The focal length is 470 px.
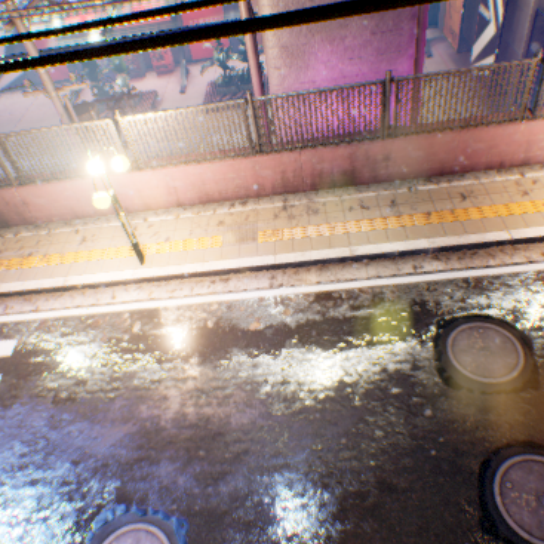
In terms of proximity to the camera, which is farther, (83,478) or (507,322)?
(507,322)

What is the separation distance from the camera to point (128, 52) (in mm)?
1545

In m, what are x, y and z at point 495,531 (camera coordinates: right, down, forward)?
(2.55, 2.96, 5.57)

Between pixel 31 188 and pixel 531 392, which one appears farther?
pixel 31 188

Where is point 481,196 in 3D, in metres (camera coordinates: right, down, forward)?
(4.02, -1.47, 9.17)

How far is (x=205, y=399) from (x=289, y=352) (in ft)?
4.90

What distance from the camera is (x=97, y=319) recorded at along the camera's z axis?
864 cm

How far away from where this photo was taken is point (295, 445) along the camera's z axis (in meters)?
6.56

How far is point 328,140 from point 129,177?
4.08 metres

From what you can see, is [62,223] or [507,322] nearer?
[507,322]

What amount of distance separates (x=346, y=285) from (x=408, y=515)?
373 cm

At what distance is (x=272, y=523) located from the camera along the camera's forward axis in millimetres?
5934

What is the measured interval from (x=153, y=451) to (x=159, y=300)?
2855 mm

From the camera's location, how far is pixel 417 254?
28.1 ft

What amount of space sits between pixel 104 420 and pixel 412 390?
4592mm

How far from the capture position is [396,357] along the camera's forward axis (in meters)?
7.27

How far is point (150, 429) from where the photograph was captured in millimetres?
7017

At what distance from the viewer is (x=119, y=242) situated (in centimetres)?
973

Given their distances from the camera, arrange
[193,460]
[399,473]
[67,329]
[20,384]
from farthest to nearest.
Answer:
[67,329] → [20,384] → [193,460] → [399,473]

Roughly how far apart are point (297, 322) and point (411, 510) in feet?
10.5

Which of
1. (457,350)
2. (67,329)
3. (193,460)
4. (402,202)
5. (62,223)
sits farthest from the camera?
(62,223)

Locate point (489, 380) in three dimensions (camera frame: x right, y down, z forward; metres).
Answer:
(3.08, 1.52, 6.82)

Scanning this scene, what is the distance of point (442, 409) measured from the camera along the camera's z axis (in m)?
6.62
